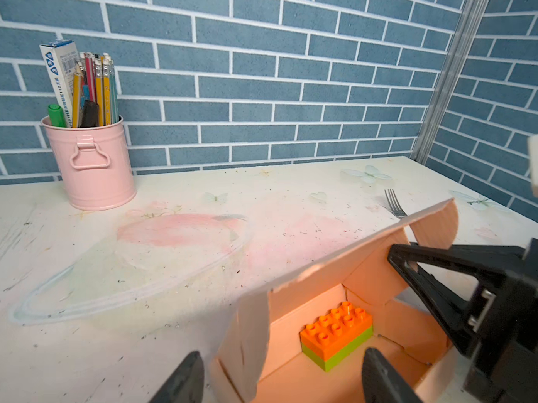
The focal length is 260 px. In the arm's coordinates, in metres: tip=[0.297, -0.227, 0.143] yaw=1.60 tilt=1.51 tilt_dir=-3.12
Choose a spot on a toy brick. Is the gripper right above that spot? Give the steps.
Toy brick: pixel (337, 330)
Where the gripper would land: below the image
Error right in the image ≈ 0.067 m
Error up in the image ≈ 0.093 m
Image right, in the arm's axes = (cos(yaw), sin(yaw)) = (cos(1.60), sin(1.60)) = (-0.029, 1.000)
Image up, in the arm's axes = (-sin(yaw), cos(yaw)) = (-1.000, -0.029)
Move = error right × image right + error up × image up = 0.067 × (-0.029, 1.000) + 0.093 × (-1.000, -0.029) = (-0.095, 0.064) m
Goal = tip + move = (0.297, -0.227) + (-0.095, 0.064) = (0.202, -0.163) m
Length of the move = √((-0.095)² + 0.064²) = 0.115 m
Lined up (within 0.02 m)? 0.115 ≥ 0.02, so no
